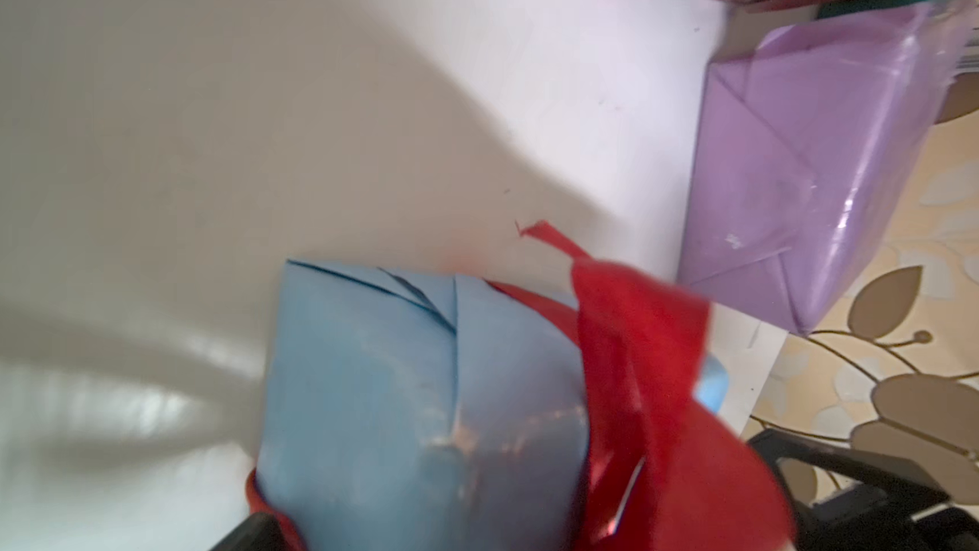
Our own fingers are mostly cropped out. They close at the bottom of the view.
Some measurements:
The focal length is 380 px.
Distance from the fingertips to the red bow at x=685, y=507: 2.0 inches.
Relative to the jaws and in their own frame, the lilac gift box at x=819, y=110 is 6.2 inches to the right, 3.4 inches up and 5.1 inches forward.
